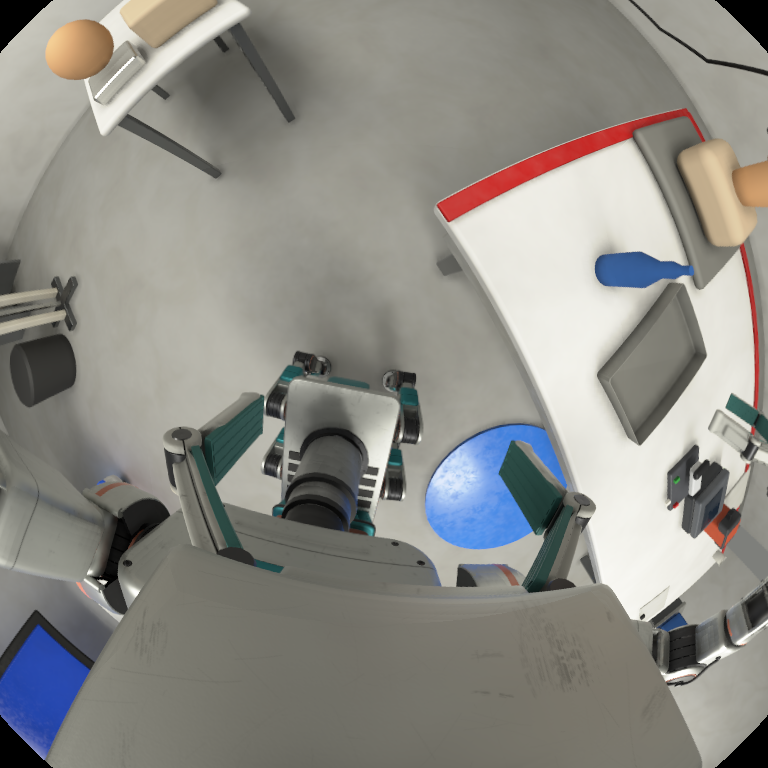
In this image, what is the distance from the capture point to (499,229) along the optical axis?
1.562ft

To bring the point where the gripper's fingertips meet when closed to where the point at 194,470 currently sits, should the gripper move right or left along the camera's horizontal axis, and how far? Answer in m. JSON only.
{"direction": "left", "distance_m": 0.066}

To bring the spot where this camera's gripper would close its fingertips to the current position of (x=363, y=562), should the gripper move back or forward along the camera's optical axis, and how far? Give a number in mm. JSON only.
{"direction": "forward", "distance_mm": 192}

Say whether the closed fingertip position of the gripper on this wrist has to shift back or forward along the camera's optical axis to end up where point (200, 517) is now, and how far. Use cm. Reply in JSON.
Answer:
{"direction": "back", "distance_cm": 9.5}

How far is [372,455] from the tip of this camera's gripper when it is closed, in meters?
0.686

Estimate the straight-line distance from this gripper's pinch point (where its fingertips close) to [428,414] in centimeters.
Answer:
124.8

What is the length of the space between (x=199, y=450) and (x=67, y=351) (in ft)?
7.707

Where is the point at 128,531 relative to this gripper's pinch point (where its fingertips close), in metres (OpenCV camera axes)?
(-0.349, 0.169, 0.107)

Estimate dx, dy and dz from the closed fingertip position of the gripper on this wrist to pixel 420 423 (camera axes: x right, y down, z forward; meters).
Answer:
(0.105, 0.086, 0.722)

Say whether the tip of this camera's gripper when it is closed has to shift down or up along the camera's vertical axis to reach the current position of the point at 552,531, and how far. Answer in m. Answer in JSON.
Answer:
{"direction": "down", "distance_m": 0.030}

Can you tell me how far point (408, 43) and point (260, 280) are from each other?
1.473m

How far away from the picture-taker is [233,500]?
156.5 centimetres

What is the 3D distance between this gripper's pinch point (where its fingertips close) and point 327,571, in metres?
0.266

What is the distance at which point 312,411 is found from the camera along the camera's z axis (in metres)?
0.797

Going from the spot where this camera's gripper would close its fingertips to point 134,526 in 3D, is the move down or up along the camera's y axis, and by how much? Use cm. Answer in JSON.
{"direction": "down", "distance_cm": 16.3}

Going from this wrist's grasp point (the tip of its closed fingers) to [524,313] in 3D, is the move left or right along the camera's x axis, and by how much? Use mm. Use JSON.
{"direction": "right", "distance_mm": 260}

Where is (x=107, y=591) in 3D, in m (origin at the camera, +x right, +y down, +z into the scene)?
(-0.348, 0.261, 0.205)

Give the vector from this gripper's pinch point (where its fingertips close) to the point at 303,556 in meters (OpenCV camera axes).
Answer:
(-0.107, 0.195, 0.177)

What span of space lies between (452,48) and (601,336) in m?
1.635

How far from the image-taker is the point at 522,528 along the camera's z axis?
159.1cm
